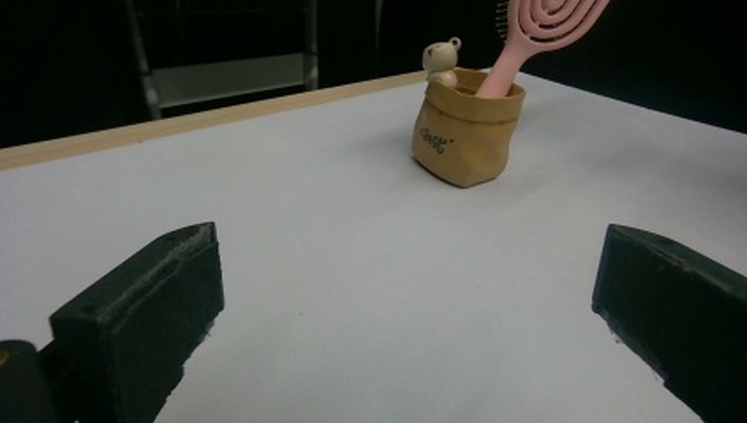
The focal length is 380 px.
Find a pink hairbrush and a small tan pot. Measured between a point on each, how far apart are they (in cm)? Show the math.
Pink hairbrush: pixel (548, 22), depth ≈ 28.3 cm
Small tan pot: pixel (465, 124), depth ≈ 28.9 cm
Difference in the image plane ≈ 9.7 cm
Depth difference = 28.9 − 28.3 = 0.6 cm
Total distance = √(difference in the image plane² + depth difference²) = √(9.7² + 0.6²) = 9.7 cm
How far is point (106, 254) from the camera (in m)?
0.23
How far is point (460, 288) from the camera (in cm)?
22.9
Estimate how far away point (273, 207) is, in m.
0.28
